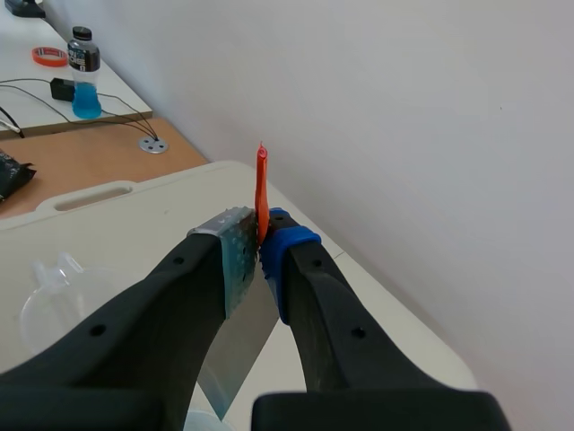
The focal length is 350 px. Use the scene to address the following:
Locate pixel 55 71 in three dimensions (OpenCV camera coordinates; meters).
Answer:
(-0.708, -0.424, 1.034)

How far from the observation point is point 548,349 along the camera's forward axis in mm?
549

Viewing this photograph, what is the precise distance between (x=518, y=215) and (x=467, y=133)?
0.14 m

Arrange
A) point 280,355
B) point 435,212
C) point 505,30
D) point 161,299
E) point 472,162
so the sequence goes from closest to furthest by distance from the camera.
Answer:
1. point 161,299
2. point 280,355
3. point 505,30
4. point 472,162
5. point 435,212

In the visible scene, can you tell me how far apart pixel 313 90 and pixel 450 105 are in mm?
259

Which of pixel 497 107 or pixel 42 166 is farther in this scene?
pixel 42 166

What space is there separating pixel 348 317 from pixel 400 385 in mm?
17

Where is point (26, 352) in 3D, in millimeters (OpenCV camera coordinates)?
(-254, 133, 331)

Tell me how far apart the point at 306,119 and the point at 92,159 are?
1.757 feet

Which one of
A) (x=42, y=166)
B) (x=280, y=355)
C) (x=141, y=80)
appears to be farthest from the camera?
(x=141, y=80)

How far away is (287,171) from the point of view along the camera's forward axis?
2.602 feet

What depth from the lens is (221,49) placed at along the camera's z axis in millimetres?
797

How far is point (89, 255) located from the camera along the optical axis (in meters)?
0.42

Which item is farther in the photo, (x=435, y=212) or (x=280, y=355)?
(x=435, y=212)

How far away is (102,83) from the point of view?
1.07 m

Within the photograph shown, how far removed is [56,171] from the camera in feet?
2.57

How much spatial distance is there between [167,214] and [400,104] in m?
0.41

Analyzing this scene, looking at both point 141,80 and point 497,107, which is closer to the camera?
point 497,107

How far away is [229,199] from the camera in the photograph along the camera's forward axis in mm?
575

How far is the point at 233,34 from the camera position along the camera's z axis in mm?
759

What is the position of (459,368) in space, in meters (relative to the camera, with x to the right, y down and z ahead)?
(0.232, 0.215, 0.482)

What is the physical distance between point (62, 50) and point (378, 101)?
1.09 metres

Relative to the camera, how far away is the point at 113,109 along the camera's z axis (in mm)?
992
